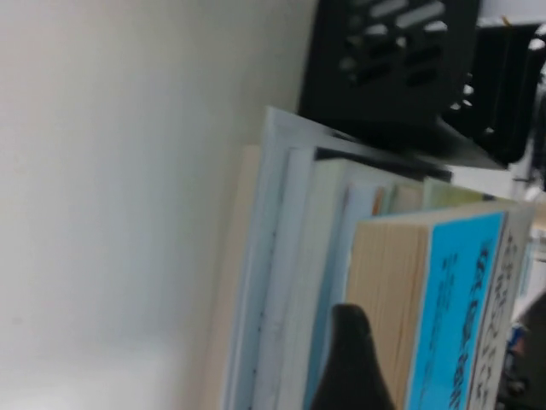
### Tell me how far into the scene the spot at (146, 107) sits, measured from the camera. Answer in a sentence.
The camera is 246 mm from the spot at (146, 107).

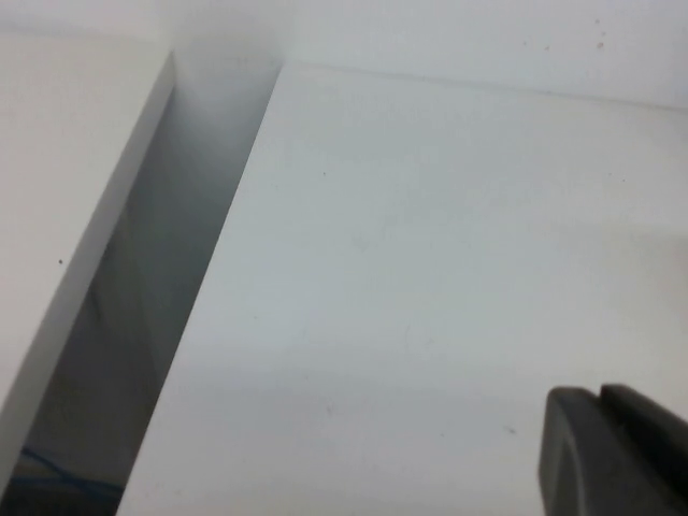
### Tell me how far into the scene the spot at (289, 44) sits, measured from the camera. Answer in a sentence.
The camera is 542 mm from the spot at (289, 44).

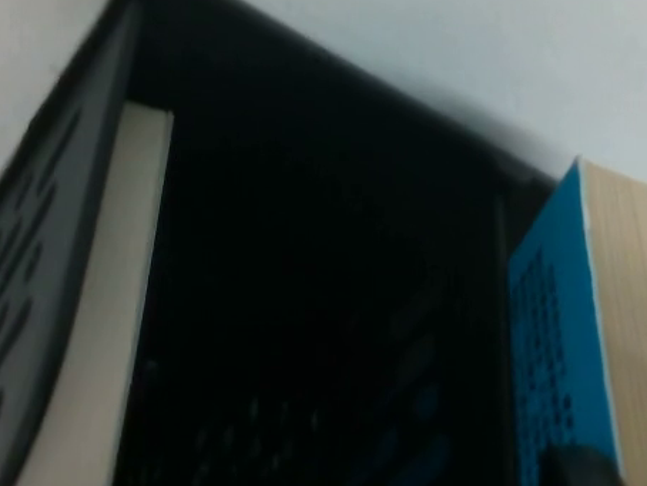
### Tell me how far into the scene the spot at (640, 30) sits, measured from the camera. Answer in a sentence.
The camera is 156 mm from the spot at (640, 30).

